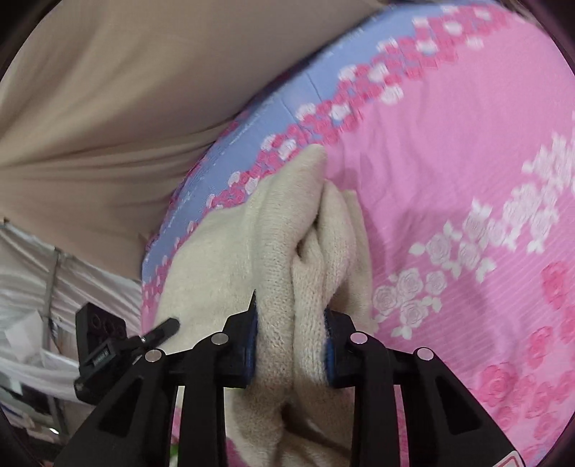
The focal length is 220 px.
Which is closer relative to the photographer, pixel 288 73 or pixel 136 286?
pixel 288 73

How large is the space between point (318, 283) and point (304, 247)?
0.022 m

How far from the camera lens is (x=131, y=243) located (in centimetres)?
77.6

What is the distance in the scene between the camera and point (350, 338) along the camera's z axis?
0.252 feet

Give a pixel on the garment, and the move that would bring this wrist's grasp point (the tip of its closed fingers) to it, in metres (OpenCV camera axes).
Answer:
(272, 230), offset (-0.011, -0.043, -0.018)

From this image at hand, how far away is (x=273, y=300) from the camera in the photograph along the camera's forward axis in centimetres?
9.7

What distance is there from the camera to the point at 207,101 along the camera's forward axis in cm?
40.6

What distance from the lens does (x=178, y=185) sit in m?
0.650

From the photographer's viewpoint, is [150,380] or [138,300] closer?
[150,380]

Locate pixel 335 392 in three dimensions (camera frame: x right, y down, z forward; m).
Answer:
(0.018, 0.062, 0.075)

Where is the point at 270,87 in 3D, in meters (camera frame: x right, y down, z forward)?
(-0.050, -0.361, 0.420)

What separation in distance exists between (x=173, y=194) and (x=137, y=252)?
1.192 ft

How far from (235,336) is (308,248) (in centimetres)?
5.7

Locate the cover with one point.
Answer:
[287,100]

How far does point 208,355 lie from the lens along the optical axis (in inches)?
2.64

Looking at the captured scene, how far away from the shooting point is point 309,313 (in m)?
0.092

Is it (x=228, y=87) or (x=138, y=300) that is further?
(x=138, y=300)

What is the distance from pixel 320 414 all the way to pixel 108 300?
3.235 feet

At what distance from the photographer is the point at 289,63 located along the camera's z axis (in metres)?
0.350
